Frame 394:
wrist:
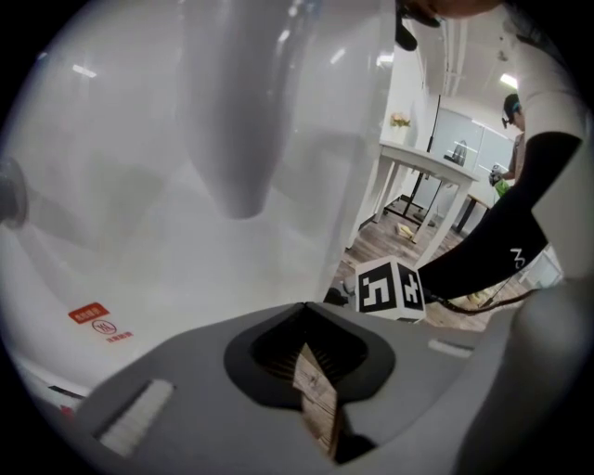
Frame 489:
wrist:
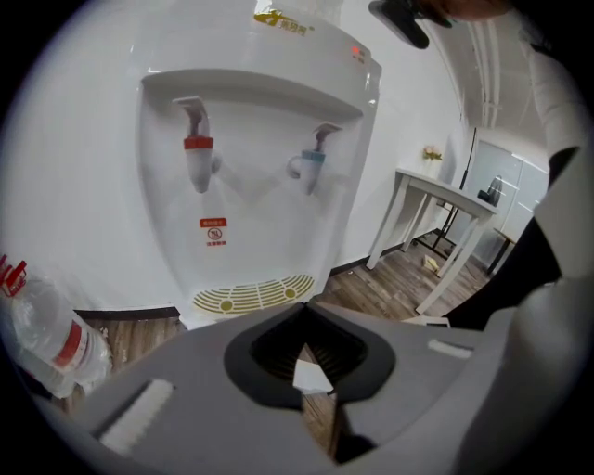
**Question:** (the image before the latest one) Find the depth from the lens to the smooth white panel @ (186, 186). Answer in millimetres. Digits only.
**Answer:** 48

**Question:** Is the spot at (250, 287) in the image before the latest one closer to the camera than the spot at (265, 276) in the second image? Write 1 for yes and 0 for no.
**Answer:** 1

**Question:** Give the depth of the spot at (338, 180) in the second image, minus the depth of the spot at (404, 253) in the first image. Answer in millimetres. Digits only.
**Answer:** -854

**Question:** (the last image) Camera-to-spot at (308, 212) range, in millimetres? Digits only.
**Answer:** 211

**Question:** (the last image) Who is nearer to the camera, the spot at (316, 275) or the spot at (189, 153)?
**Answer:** spot at (189, 153)

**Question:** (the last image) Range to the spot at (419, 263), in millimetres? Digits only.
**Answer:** 1176

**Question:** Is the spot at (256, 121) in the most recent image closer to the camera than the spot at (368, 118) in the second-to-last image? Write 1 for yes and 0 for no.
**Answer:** 0

